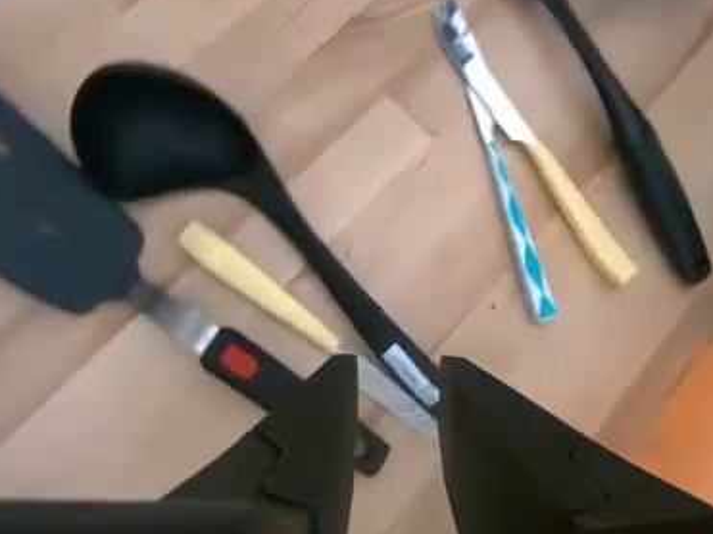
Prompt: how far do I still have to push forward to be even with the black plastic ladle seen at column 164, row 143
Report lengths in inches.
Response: 9.6 inches.

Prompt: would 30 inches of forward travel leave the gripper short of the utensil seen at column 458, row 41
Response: Nope.

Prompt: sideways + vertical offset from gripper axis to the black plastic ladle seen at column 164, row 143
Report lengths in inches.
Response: 4.3 inches to the left and 0.2 inches up.

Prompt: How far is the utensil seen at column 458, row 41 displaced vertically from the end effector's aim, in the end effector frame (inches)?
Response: 2.2 inches up.

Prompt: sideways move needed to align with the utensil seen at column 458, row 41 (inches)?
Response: 2.5 inches to the right.

